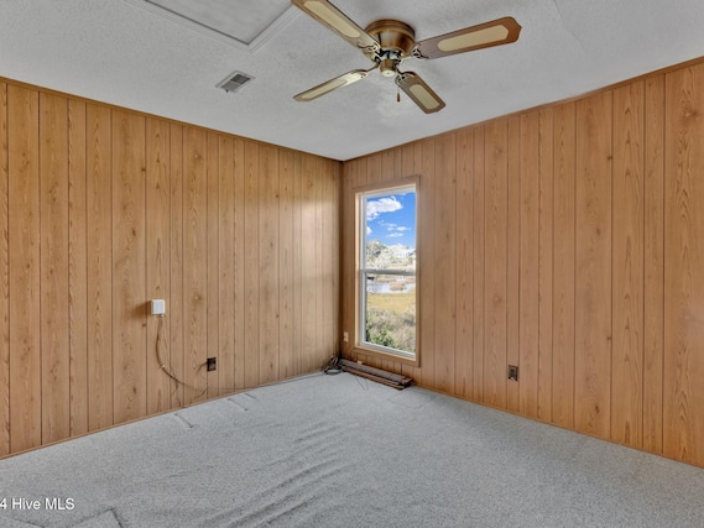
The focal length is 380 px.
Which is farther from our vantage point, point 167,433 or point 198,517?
point 167,433

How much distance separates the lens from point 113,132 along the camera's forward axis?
2.89 metres

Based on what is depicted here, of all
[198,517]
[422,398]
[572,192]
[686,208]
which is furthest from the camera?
[422,398]

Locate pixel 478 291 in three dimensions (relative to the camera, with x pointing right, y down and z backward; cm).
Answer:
(110, 24, -326)

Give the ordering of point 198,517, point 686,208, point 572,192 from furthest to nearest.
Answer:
point 572,192 → point 686,208 → point 198,517

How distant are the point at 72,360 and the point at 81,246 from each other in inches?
32.0

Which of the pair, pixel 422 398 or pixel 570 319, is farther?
pixel 422 398

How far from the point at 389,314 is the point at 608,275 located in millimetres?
2135

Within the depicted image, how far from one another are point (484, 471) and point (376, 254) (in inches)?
98.5

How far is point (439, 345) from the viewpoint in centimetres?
354

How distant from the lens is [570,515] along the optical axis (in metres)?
1.87

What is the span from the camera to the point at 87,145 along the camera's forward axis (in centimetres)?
278

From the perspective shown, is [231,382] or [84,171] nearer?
[84,171]

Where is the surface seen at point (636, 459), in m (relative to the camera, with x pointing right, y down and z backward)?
(1.78, 1.22, -2.33)

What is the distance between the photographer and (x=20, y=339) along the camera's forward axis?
2.53 meters

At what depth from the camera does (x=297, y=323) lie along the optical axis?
410cm

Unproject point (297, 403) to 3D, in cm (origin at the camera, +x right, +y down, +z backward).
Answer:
(-47, 121, -329)

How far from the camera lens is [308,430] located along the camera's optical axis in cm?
278

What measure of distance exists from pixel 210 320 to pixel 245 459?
139cm

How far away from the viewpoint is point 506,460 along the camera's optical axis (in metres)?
2.35

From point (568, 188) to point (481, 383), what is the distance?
1.72 metres

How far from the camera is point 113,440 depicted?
8.72ft

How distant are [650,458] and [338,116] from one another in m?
3.20
